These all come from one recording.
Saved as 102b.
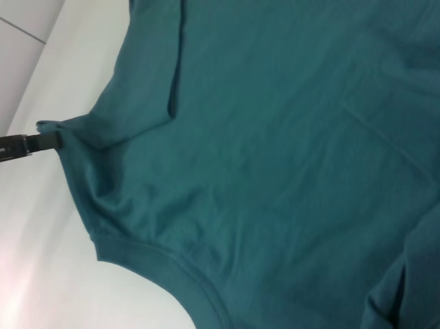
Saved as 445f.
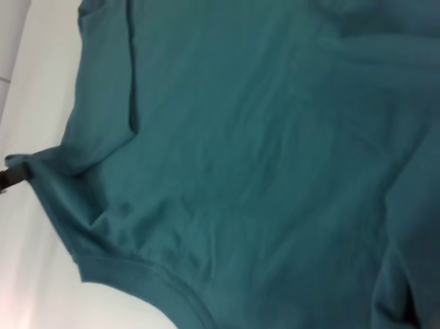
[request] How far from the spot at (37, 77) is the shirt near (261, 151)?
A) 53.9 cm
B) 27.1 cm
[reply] A
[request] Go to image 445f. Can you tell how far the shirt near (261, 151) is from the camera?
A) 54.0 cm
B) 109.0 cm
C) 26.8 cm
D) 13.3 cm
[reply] C
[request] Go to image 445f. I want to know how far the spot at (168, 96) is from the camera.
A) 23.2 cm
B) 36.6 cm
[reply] B
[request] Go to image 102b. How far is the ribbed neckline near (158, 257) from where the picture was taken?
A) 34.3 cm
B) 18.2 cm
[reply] A
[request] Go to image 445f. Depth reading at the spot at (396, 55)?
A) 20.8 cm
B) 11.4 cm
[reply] A
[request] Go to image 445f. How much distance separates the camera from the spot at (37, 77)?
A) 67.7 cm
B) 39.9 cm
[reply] A
